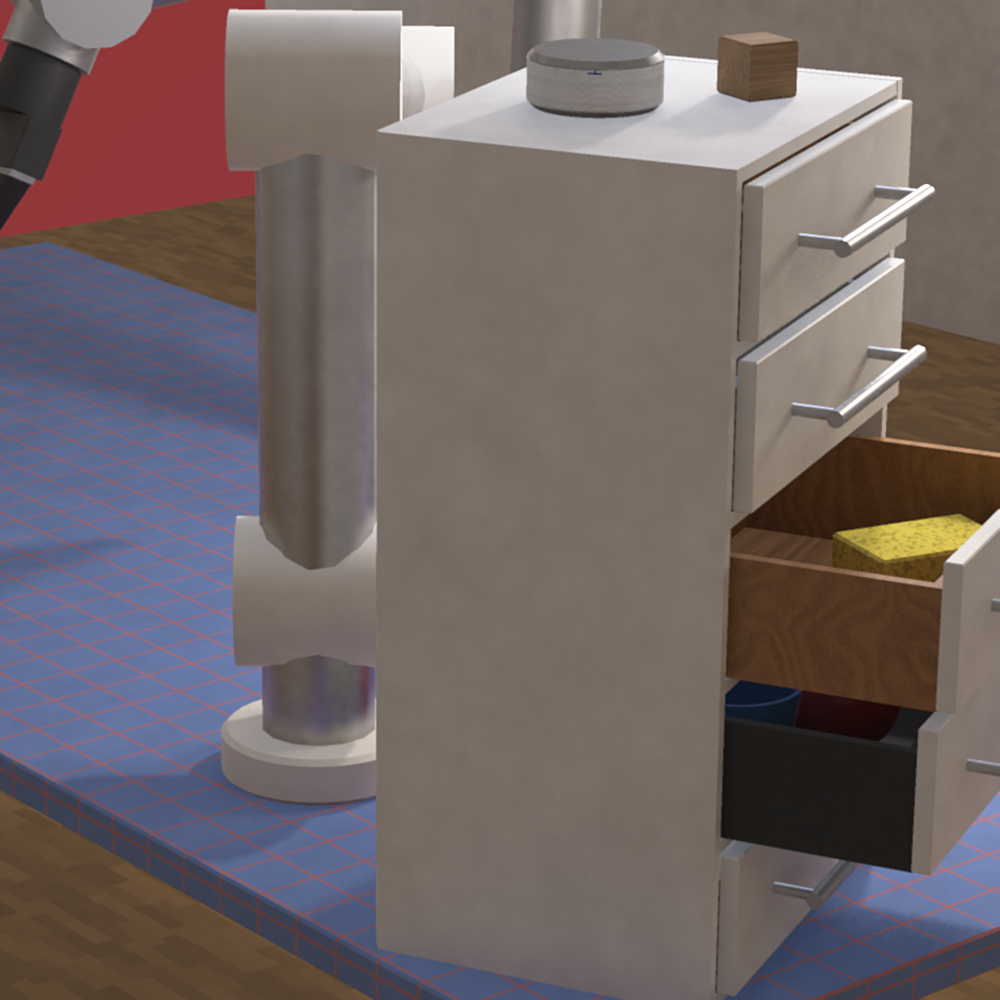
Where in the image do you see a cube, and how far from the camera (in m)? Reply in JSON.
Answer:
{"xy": [757, 66], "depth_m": 2.188}

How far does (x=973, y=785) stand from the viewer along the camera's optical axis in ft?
7.09

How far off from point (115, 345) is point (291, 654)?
121.4 centimetres

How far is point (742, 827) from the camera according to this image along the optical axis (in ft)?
7.03

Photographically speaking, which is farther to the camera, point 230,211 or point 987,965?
point 230,211

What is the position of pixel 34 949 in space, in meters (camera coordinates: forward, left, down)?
(4.207, 0.556, 0.537)

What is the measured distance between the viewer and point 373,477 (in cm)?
246.1

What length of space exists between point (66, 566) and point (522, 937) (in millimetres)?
872

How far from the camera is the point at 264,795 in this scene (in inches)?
97.86

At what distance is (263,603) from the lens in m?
2.45

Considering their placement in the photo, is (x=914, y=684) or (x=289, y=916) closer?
(x=914, y=684)

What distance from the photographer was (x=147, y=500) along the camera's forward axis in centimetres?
313.9

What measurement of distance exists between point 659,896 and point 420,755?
6.89 inches

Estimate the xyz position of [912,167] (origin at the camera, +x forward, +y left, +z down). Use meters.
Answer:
(6.927, -0.812, -0.654)

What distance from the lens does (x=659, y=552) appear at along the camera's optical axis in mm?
2096

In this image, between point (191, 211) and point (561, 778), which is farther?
point (191, 211)

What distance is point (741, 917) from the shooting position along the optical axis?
7.106ft

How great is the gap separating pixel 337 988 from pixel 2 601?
1346 mm
